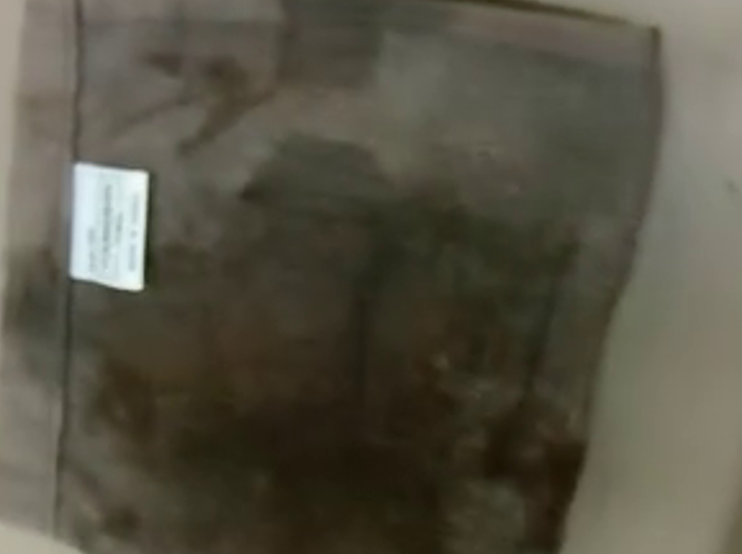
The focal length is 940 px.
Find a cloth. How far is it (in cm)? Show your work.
Location: (332, 368)
Opposite edges: (9, 227), (608, 339)
Apparent size = sqrt((608 - 9)^2 + (339 - 227)^2) = 609 px
Real size: about 16.0 cm
Depth = focal length * real size / apparent size = 940 * 16.0 / 609 = 24.7 cm
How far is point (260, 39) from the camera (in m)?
0.221
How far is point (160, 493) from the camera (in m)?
0.258
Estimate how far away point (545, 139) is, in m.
0.208
